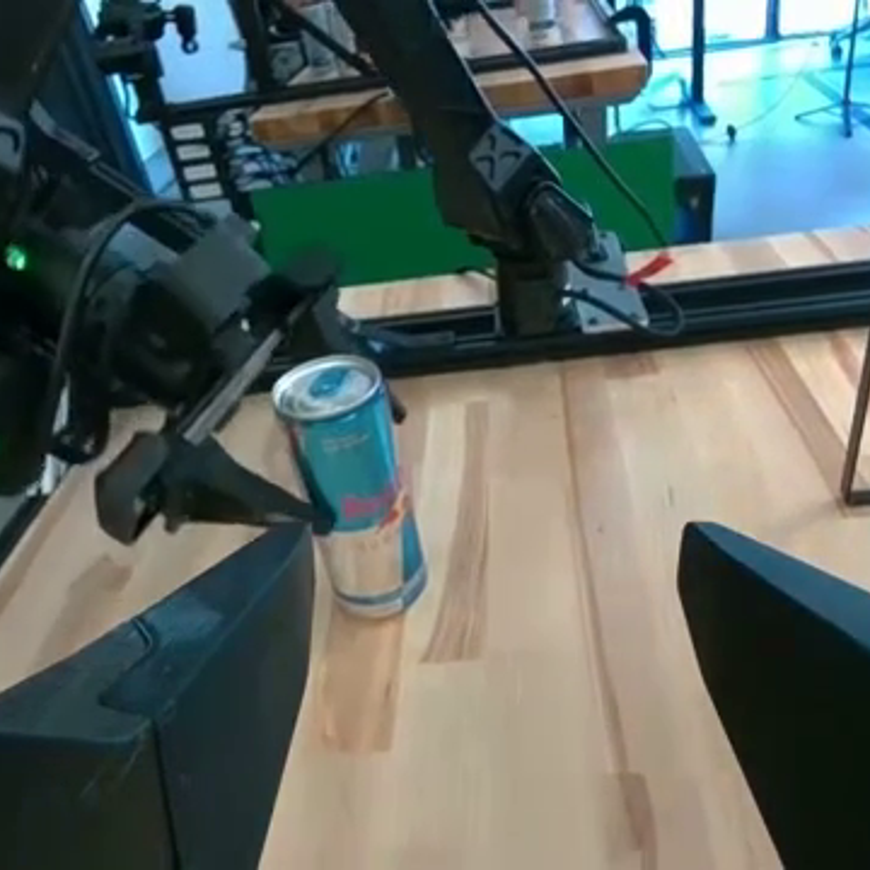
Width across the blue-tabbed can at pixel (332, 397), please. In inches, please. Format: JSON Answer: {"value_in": 1.7}
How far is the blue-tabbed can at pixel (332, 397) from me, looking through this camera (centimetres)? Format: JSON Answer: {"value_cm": 34.6}
